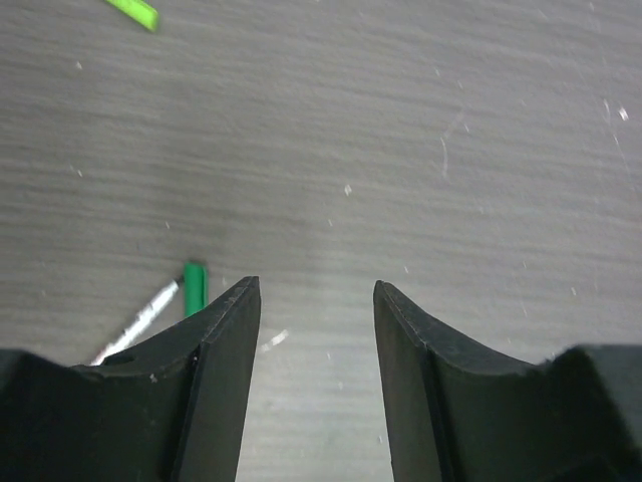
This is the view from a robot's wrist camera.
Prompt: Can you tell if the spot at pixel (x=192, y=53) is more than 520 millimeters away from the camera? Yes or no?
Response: No

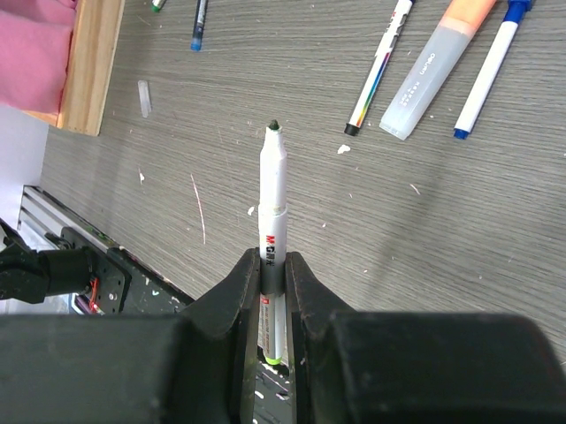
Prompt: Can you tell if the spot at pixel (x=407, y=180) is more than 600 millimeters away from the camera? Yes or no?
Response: No

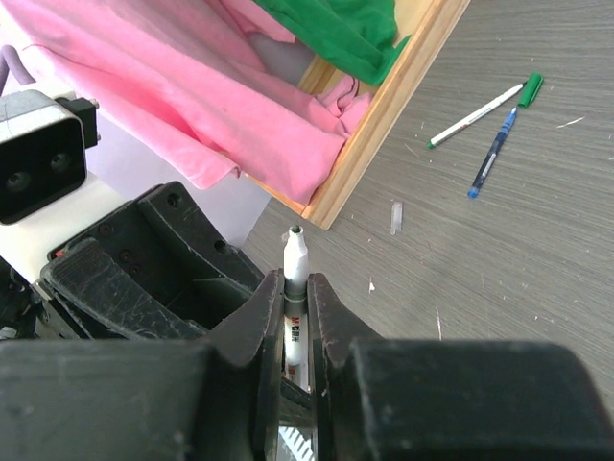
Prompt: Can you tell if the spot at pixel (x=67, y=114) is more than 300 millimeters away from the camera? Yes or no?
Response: No

